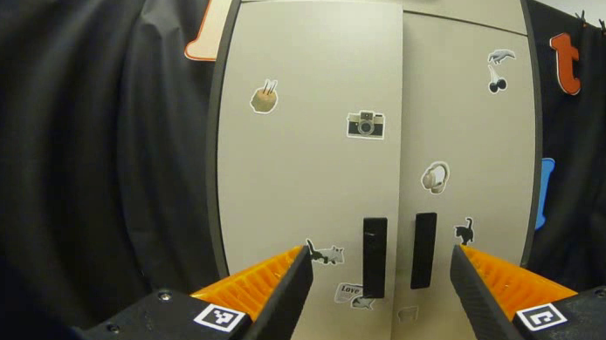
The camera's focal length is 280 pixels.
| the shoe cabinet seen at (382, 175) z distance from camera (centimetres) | 35.6 |
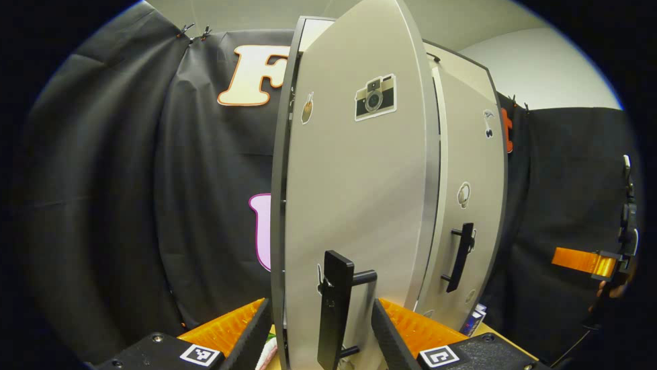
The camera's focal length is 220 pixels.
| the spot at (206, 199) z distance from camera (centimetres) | 56.4 |
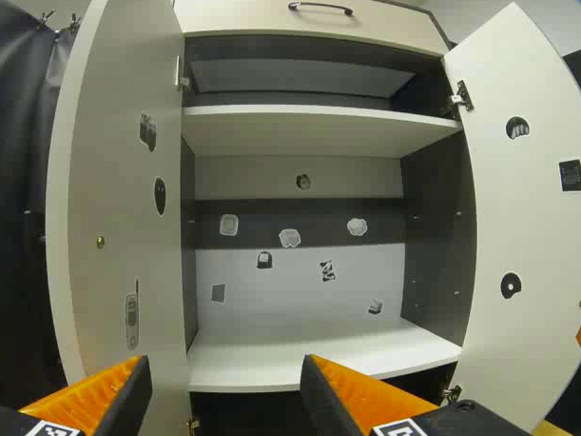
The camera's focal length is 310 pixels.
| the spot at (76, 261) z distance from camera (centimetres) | 12.3 |
